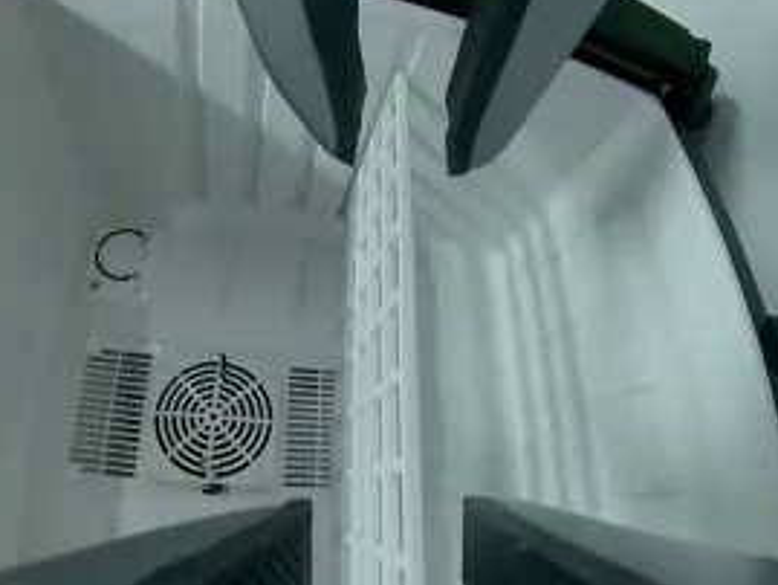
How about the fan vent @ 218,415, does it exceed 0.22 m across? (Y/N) N
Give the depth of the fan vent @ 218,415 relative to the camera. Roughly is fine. ~0.31 m
